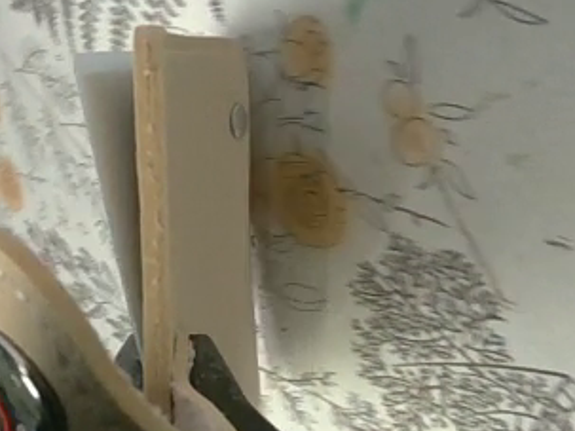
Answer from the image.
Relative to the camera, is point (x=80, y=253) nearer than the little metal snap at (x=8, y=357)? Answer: nope
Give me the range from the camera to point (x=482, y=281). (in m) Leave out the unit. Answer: 0.188
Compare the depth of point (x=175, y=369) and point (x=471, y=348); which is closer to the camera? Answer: point (x=175, y=369)
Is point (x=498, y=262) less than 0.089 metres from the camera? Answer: nope
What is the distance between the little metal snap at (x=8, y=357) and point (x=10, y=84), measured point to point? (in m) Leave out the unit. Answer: 0.296
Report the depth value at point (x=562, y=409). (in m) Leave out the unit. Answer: 0.181
